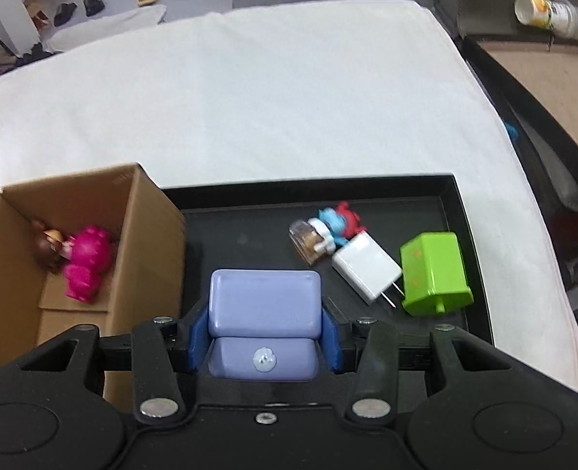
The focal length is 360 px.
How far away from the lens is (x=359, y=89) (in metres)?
0.394

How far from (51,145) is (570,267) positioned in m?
0.865

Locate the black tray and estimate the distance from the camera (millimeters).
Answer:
[458, 210], 284 millimeters

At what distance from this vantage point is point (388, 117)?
0.370 m

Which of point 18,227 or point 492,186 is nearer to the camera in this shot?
point 18,227

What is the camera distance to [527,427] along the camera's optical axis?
0.046 metres

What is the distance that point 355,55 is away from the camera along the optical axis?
42.4 centimetres

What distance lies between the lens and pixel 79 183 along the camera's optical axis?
0.234 m

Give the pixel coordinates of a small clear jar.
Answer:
[307, 243]

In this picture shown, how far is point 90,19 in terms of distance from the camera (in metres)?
1.429

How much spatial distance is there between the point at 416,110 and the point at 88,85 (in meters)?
0.461

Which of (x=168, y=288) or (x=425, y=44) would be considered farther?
(x=425, y=44)

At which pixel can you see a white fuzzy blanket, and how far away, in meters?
[256,92], 0.404 meters

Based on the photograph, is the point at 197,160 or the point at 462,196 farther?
the point at 197,160

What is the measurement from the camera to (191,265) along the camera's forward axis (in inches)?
11.98

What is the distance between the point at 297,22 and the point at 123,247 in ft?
1.456

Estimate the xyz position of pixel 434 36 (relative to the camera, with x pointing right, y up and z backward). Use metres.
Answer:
(0.220, 0.288, -0.441)

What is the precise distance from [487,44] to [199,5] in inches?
54.75

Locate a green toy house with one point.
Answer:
(434, 274)

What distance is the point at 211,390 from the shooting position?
25.3cm

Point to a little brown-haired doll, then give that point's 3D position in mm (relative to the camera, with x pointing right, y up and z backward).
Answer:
(49,248), at (-210, -14, -266)

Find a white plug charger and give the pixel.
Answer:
[367, 274]

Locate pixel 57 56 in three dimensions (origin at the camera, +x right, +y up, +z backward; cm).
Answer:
(-42.9, 33.2, -50.9)
